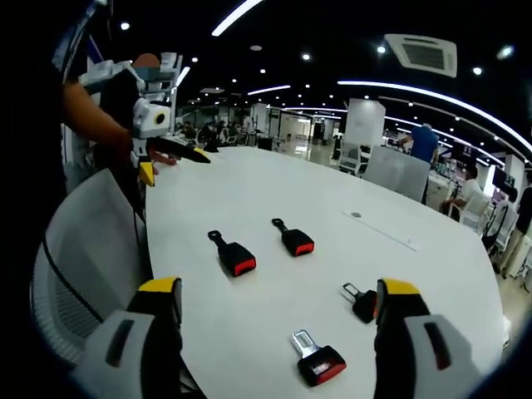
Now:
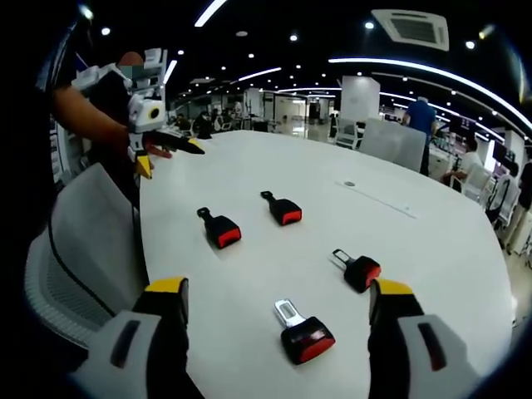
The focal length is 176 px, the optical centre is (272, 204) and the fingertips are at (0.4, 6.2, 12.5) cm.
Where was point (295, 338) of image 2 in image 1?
[311, 364]
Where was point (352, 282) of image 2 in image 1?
[360, 314]
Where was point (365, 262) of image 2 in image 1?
[372, 295]
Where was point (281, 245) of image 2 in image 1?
[294, 277]
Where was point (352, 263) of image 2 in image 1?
[360, 296]
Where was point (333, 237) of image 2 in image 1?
[342, 269]
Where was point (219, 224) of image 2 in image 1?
[235, 253]
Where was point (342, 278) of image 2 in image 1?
[351, 310]
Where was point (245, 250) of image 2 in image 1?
[259, 280]
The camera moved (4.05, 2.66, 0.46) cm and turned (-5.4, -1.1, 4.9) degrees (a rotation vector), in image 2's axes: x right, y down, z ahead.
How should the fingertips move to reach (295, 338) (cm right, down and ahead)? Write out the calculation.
Same point in image 1: (311, 364)
Lens distortion: too large to triangulate
Estimated depth ~ 13.9 cm
Right of the camera ~ 2.4 cm
Down from the camera ~ 13.6 cm
From the fingertips = (right, down, depth) - fingertips = (2.4, 13.6, 13.9) - (0.4, 6.2, 12.5) = (2.0, 7.4, 1.4) cm
Between the fingers? no
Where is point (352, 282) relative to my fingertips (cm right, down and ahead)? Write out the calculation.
Same point in image 1: (360, 314)
Lens distortion: too large to triangulate
Estimated depth ~ 22.3 cm
Right of the camera ~ 11.8 cm
Down from the camera ~ 11.6 cm
From the fingertips = (right, down, depth) - fingertips = (11.8, 11.6, 22.3) - (0.4, 6.2, 12.5) = (11.4, 5.4, 9.8) cm
Between the fingers? no
